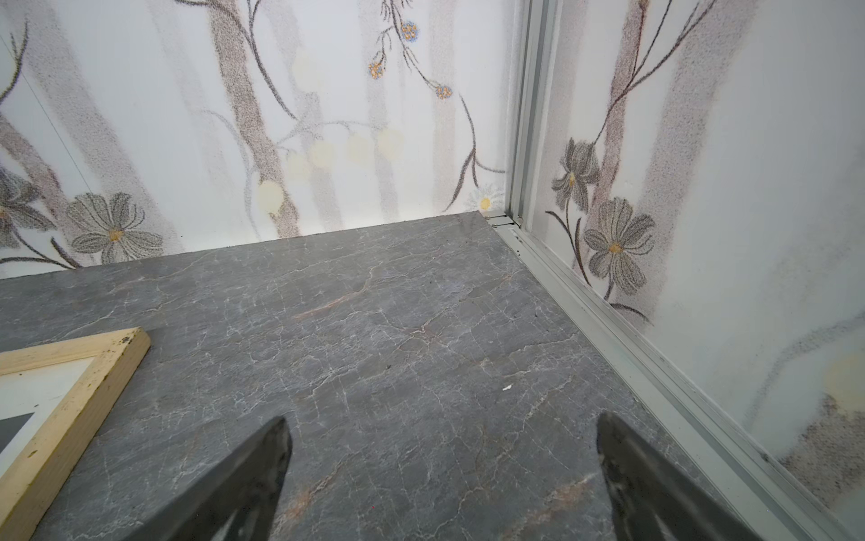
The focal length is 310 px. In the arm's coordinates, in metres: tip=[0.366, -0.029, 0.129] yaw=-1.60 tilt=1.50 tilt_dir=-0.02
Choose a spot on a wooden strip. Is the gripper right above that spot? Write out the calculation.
Wooden strip: at (97, 395)
Going straight down, the gripper lands: below the picture
Offset right in the picture ~ -0.261 m
Offset up in the picture ~ 0.095 m
Picture right, in the arm's axes = (cos(yaw), sin(yaw)) = (cos(-1.60), sin(-1.60)) = (-0.029, -1.000)
Picture up, in the arm's axes = (-sin(yaw), cos(yaw)) = (1.000, -0.029)
Move = offset right * picture right + offset up * picture up = -0.261 * (-0.029, -1.000) + 0.095 * (1.000, -0.029) = (0.103, 0.258) m
New position = tip + move = (0.366, -0.029) + (0.103, 0.258) = (0.469, 0.229) m
Length of the move = sqrt(0.103**2 + 0.258**2) = 0.278 m
Lined up (within 0.02 m)? 0.278 >= 0.02, so no
